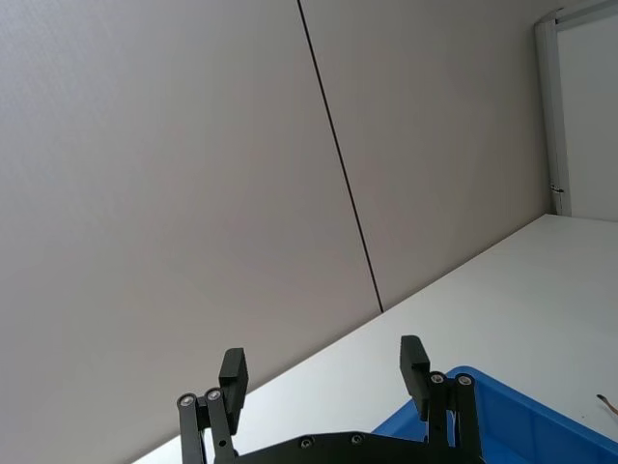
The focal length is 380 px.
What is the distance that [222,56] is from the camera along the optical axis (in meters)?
0.445

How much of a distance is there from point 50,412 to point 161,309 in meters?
0.152

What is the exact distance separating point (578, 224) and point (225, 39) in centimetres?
67.8

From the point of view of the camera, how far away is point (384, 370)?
1.571 feet

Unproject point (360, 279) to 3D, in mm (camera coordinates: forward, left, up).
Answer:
(585, -77, -82)

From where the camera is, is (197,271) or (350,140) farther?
(350,140)

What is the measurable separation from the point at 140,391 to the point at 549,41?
815 millimetres

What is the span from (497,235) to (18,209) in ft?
2.402

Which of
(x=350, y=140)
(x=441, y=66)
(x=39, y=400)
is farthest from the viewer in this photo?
(x=441, y=66)

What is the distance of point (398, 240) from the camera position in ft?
1.997

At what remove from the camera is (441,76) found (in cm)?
59.4

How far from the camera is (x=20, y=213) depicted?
377 mm

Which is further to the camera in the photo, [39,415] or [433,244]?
[433,244]

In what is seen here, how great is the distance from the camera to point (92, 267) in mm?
413

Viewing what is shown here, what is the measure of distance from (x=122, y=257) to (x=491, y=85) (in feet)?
2.068

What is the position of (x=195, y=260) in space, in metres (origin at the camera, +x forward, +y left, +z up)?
(0.465, 0.140, -0.042)

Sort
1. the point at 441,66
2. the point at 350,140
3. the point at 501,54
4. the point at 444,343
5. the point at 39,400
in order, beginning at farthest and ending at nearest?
the point at 501,54 → the point at 441,66 → the point at 350,140 → the point at 444,343 → the point at 39,400

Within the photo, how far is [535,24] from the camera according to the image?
0.661 metres

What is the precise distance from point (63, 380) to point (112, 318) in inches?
3.16

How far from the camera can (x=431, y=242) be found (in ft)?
2.106

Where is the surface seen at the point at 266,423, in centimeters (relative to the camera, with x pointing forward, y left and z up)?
(44.8, 5.2, -23.4)

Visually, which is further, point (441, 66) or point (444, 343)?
point (441, 66)

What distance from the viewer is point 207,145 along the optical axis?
17.78 inches
